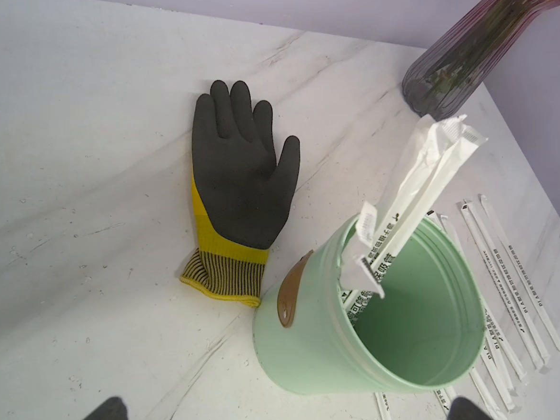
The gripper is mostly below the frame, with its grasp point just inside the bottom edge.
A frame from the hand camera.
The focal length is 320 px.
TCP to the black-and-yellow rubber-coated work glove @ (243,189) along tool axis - 0.252 m
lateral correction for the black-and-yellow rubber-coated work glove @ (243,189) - left
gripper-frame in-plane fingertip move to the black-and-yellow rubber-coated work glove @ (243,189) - 0.049 m to the left, then 0.023 m down
